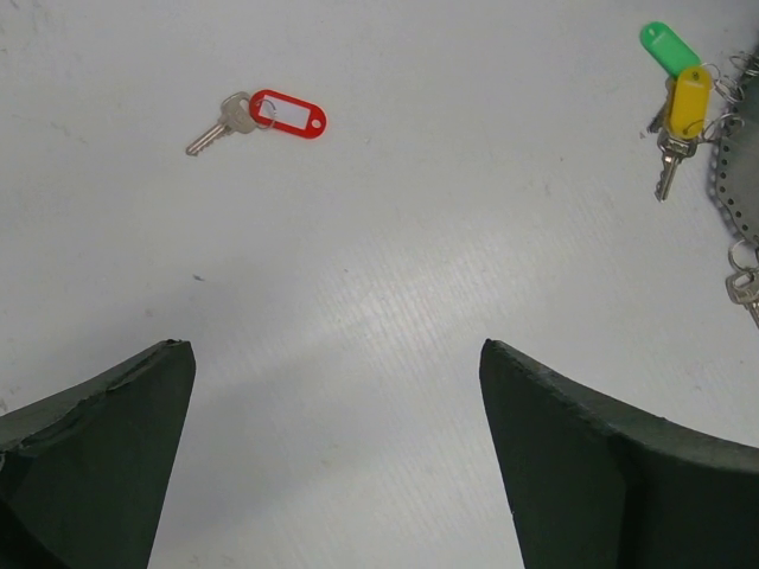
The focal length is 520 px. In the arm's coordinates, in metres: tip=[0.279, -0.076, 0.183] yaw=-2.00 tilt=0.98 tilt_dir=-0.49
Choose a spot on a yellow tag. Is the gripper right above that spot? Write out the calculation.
Yellow tag: at (693, 88)
Spot straight below the gripper: (314, 347)
Gap right in the image ≈ 0.249 m
Gap up in the image ≈ 0.172 m
Image right, in the arm's axes = (cos(yaw), sin(yaw)) = (cos(-2.00), sin(-2.00)) = (-0.416, -0.909)
Image up, in the arm's axes = (-sin(yaw), cos(yaw)) = (0.909, -0.416)
Move = gap right × image right + gap up × image up = 0.249 × (-0.416, -0.909) + 0.172 × (0.909, -0.416) = (0.053, -0.298) m
New position = tip + move = (0.279, -0.076) + (0.053, -0.298) = (0.332, -0.374) m
Distance to move = √(0.053² + (-0.298)²) = 0.303 m
Lined up (within 0.02 m)? 0.303 ≥ 0.02, so no
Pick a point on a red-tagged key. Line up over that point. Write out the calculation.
Red-tagged key: at (299, 115)
Spot straight below the gripper: (314, 347)
Gap right in the image ≈ -0.011 m
Gap up in the image ≈ 0.144 m
Image right, in the arm's axes = (cos(yaw), sin(yaw)) = (cos(-2.00), sin(-2.00)) = (-0.416, -0.909)
Image up, in the arm's axes = (-sin(yaw), cos(yaw)) = (0.909, -0.416)
Move = gap right × image right + gap up × image up = -0.011 × (-0.416, -0.909) + 0.144 × (0.909, -0.416) = (0.135, -0.050) m
New position = tip + move = (0.279, -0.076) + (0.135, -0.050) = (0.414, -0.126) m
Distance to move = √(0.135² + (-0.050)²) = 0.144 m
Lined up to begin with (within 0.02 m)? 0.144 ≥ 0.02, so no
